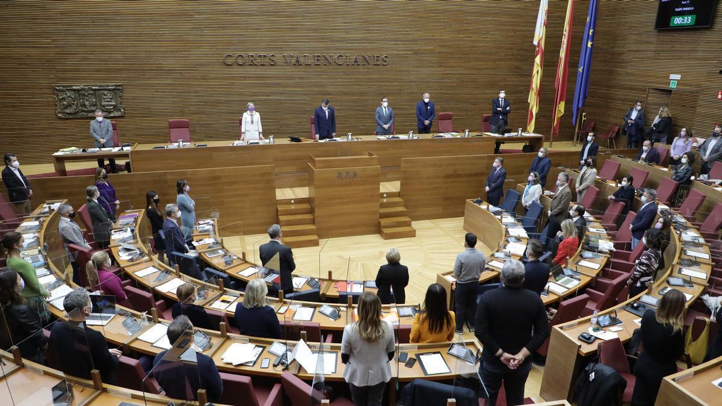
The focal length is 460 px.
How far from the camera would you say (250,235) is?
391 inches

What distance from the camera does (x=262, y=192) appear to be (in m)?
9.90

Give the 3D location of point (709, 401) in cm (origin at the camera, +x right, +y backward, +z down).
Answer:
(267, -350, 152)

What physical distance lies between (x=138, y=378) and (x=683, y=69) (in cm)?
1437

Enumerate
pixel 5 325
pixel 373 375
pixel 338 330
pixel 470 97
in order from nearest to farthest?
pixel 373 375 < pixel 5 325 < pixel 338 330 < pixel 470 97

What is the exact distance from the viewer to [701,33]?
11711mm

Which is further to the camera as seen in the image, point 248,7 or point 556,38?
point 556,38

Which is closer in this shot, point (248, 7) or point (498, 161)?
point (498, 161)

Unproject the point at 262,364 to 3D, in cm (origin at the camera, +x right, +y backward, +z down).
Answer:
(-88, -407, 144)

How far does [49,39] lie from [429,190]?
9933 millimetres

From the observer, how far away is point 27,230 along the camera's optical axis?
7359 mm

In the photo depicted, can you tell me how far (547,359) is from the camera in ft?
15.8

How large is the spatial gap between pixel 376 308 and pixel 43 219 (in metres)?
7.21

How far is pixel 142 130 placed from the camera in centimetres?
1234

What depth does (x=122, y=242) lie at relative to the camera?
23.1 ft

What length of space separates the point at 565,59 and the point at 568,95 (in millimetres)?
3362

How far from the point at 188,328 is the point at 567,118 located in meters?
15.6

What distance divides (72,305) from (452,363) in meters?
3.26

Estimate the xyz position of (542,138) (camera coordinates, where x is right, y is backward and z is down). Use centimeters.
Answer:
(458, -1155, -164)

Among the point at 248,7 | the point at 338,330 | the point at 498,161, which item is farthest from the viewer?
the point at 248,7

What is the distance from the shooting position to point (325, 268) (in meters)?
8.32

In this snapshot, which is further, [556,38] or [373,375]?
[556,38]

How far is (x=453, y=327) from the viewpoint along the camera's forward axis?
4.01m
